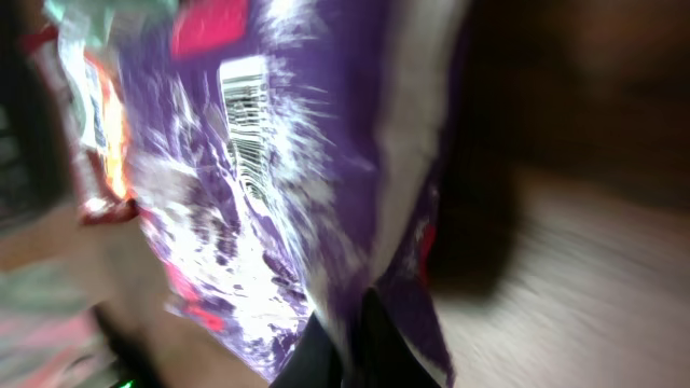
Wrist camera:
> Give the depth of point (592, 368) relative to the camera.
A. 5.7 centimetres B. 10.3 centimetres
B
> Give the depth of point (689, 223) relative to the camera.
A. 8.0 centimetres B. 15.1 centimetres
A
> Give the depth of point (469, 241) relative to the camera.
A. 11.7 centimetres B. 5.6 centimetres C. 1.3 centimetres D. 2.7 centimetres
A
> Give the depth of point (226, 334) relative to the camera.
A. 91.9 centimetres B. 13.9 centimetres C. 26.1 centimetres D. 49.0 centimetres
B
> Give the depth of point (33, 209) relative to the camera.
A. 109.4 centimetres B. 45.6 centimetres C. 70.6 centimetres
B
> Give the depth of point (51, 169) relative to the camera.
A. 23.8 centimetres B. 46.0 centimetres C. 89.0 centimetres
B
